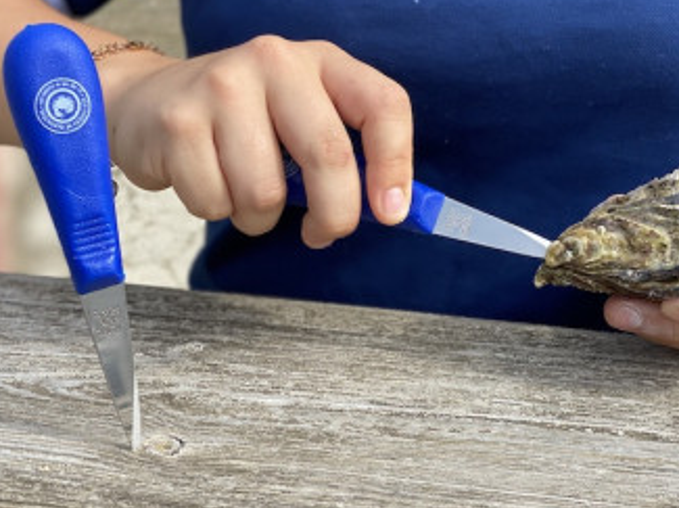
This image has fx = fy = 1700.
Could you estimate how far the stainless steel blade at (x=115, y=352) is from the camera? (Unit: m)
0.639
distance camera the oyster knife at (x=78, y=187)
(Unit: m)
0.622
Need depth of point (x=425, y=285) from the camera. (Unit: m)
0.869
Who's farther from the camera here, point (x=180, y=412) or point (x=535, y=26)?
point (x=535, y=26)
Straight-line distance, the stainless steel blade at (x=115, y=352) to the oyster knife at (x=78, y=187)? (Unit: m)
0.066
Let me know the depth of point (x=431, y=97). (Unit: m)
0.839
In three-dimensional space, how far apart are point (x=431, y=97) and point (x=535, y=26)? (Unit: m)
0.064
